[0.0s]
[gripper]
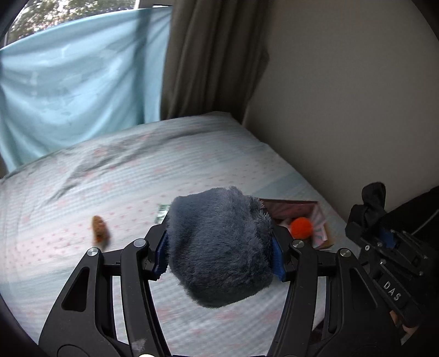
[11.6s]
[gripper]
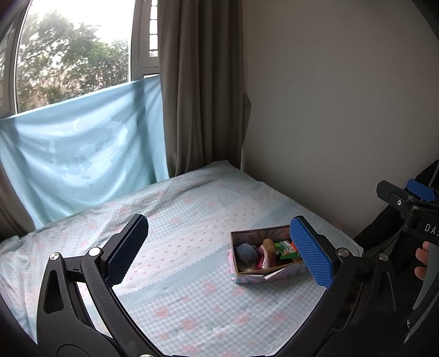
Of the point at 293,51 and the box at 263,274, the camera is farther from the point at 293,51.
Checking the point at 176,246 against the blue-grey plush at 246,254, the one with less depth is the blue-grey plush at 246,254.
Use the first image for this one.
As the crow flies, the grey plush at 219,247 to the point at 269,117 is 97 cm.
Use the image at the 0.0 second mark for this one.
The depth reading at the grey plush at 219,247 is 7 cm.
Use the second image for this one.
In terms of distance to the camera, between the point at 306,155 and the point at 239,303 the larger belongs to the point at 306,155.
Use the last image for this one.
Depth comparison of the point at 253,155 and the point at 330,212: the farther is the point at 253,155.
